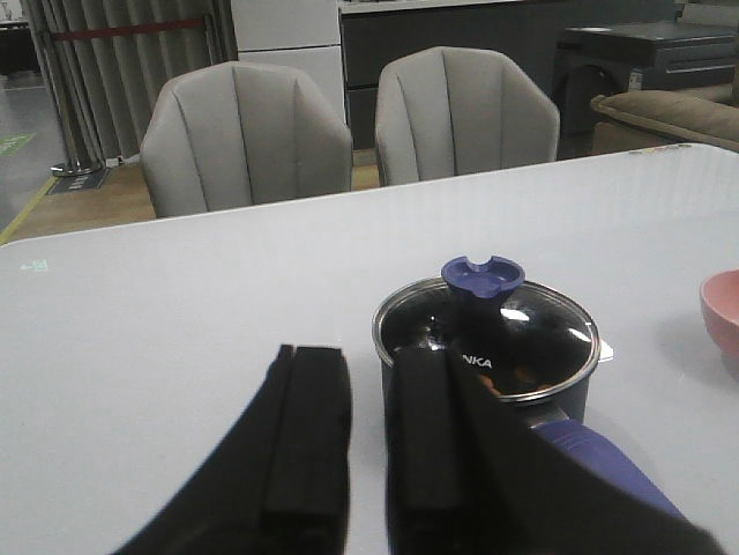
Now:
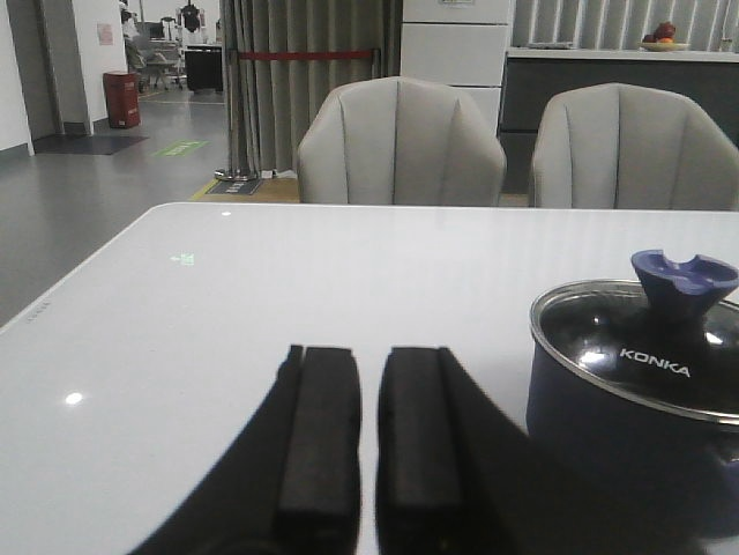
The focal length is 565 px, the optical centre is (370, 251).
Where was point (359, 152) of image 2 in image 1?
[206, 145]
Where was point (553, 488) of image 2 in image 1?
on the gripper
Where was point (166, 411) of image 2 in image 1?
[53, 484]
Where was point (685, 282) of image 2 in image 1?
[483, 284]
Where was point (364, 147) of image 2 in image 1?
[210, 140]
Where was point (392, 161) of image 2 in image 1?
[241, 149]
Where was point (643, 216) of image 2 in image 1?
[473, 180]
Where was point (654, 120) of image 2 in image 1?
[476, 79]
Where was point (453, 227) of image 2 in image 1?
[308, 221]
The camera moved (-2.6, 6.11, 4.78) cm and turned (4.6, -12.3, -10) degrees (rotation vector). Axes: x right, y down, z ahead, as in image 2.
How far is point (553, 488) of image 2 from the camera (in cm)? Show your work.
Match in image 1: it moves with the camera, so can't triangulate
Estimated depth ≈ 6.9 cm
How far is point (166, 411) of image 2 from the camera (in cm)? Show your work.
Match in image 1: (53, 484)
Lens distortion: small
Corrected for the turn = (53, 484) rotated by (-4.6, 12.3, 10) degrees = (154, 468)
Disparity in y = 468 - 411 = 57 px
Pixels from centre = 468 - 251 = 217 px
Depth = (focal length · move down - pixels from centre · move ahead) / disparity = (565 · 6.11 - 217 · 4.78) / 57 = (3452.15 - 1037.26) / 57 = 2414.89 / 57 = 42.4 cm
